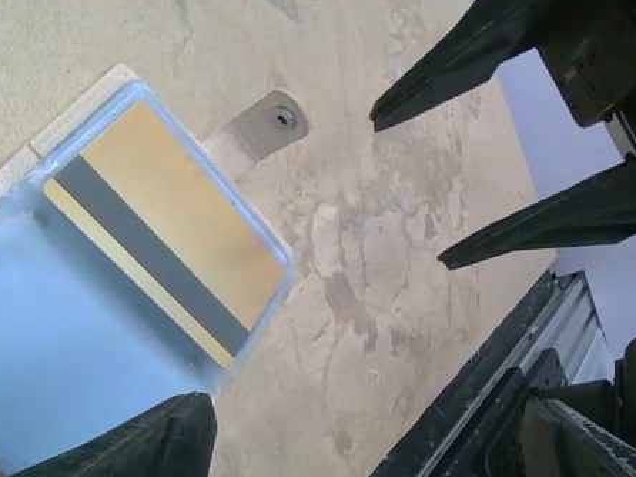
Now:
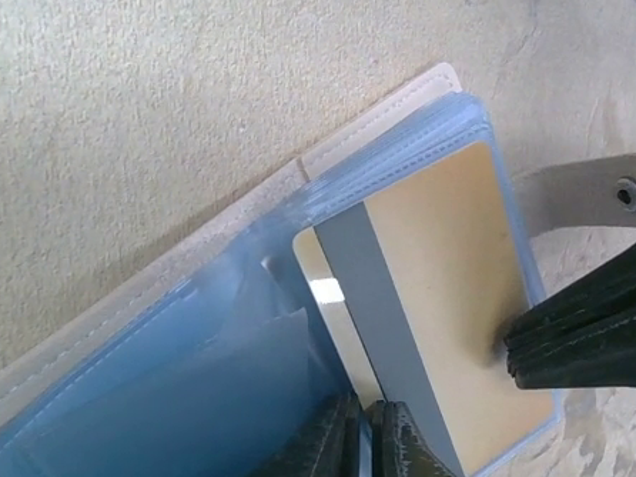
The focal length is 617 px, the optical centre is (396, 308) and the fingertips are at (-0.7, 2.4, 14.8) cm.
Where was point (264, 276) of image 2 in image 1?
[33, 222]
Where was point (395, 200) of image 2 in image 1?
[110, 152]
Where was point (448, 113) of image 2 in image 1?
[131, 91]
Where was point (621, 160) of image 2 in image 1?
[270, 97]
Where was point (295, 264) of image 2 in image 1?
[53, 206]
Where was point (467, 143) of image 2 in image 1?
[134, 104]
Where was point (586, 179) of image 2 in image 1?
[256, 118]
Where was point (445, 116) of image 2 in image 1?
[129, 93]
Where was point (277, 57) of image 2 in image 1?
out of view
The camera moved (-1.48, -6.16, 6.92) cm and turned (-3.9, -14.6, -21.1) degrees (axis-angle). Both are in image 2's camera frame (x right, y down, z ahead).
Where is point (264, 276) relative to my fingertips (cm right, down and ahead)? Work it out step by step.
In image 1: (33, 222)
Lens distortion: small
Without the rotation = (33, 222) rotated by (3.9, 14.6, 21.1) degrees = (269, 102)
Parallax in y = 102 - 276 = -174 px
Pixels from centre = 102 - 308 = -206 px
Depth = (focal length * move down - pixels from centre * move ahead) / parallax = (617 * (-6.16) - (-206) * 6.92) / (-174) = (-3800.72 - (-1425.52)) / (-174) = -2375.2 / (-174) = 13.7 cm
Right of the camera = (x - centre x) * depth / focal length = (264 - 396) * 13.7 / 617 = -2.9 cm
Down from the camera = (y - centre y) * depth / focal length = (276 - 308) * 13.7 / 617 = -0.7 cm
Offset = (right, down, depth) - fingertips = (-2.9, -0.7, 13.7) - (-0.7, 2.4, 14.8) = (-2.2, -3.1, -1.1) cm
Between the fingers? no
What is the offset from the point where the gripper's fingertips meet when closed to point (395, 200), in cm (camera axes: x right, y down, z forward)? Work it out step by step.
In image 1: (110, 152)
Lens distortion: small
Without the rotation = (110, 152) rotated by (3.9, 14.6, 21.1) degrees = (354, 58)
Parallax in y = 58 - 200 = -142 px
Pixels from centre = 58 - 308 = -250 px
Depth = (focal length * move down - pixels from centre * move ahead) / parallax = (617 * (-6.16) - (-250) * 6.92) / (-142) = (-3800.72 - (-1730)) / (-142) = -2070.72 / (-142) = 14.6 cm
Right of the camera = (x - centre x) * depth / focal length = (395 - 396) * 14.6 / 617 = 0.0 cm
Down from the camera = (y - centre y) * depth / focal length = (200 - 308) * 14.6 / 617 = -2.6 cm
Offset = (right, down, depth) - fingertips = (0.0, -2.6, 14.6) - (-0.7, 2.4, 14.8) = (0.7, -5.0, -0.2) cm
Between the fingers? no
